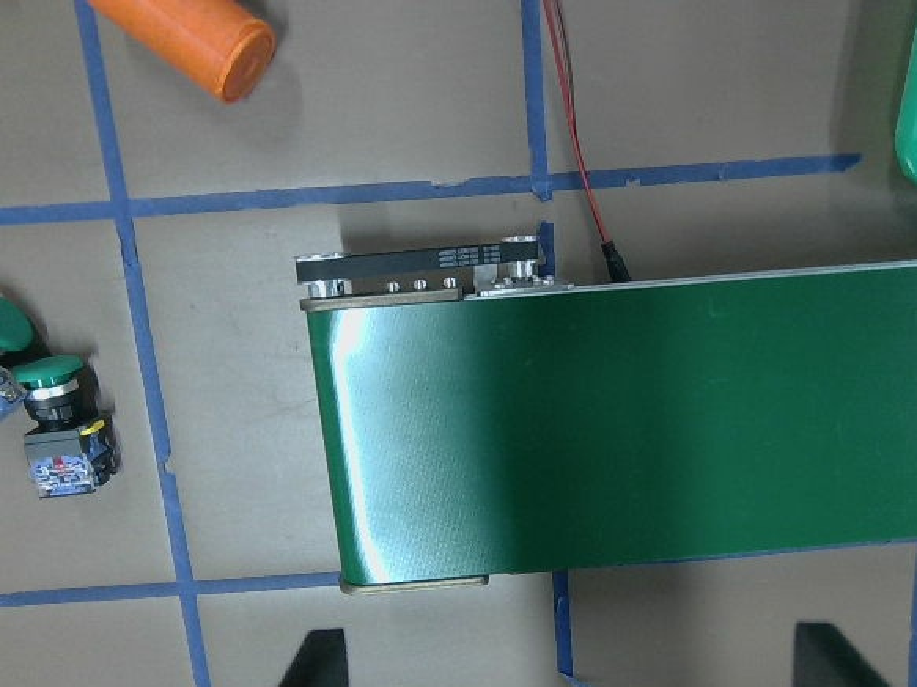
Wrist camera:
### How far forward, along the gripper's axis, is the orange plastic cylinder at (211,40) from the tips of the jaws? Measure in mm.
217 millimetres

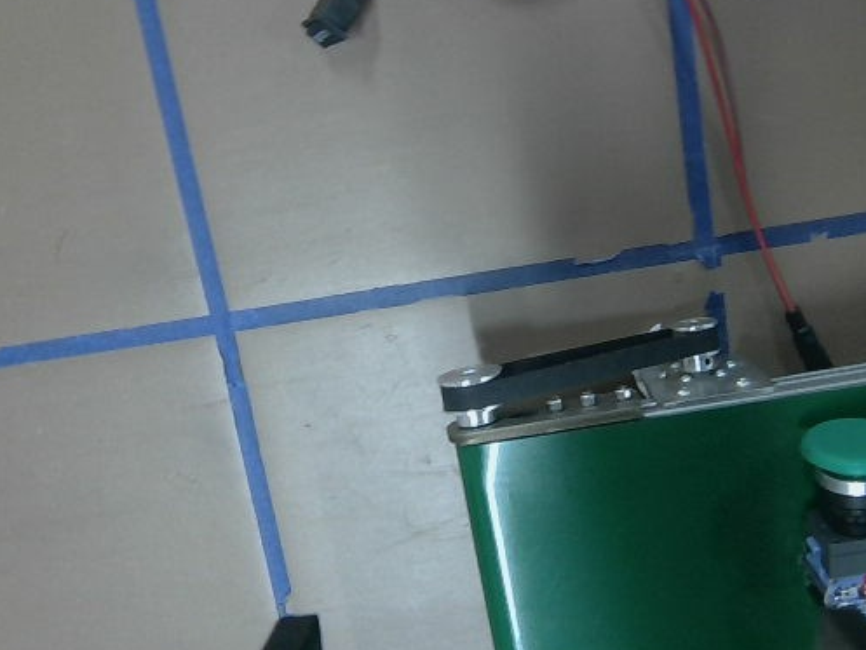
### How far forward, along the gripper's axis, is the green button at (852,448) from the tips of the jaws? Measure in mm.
151 millimetres

